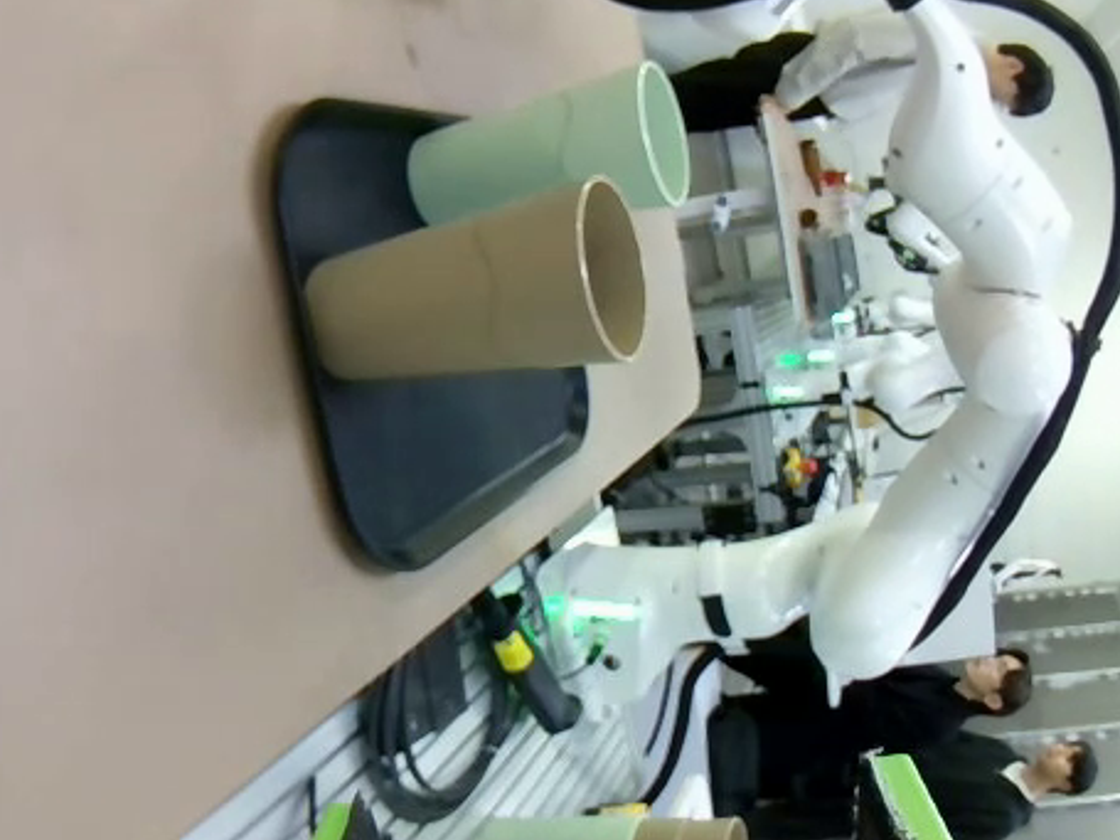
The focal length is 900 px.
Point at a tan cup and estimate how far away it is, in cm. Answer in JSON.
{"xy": [528, 286], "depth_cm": 37.5}
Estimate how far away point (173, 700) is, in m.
0.339
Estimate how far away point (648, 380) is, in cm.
92.7
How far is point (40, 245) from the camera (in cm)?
29.3
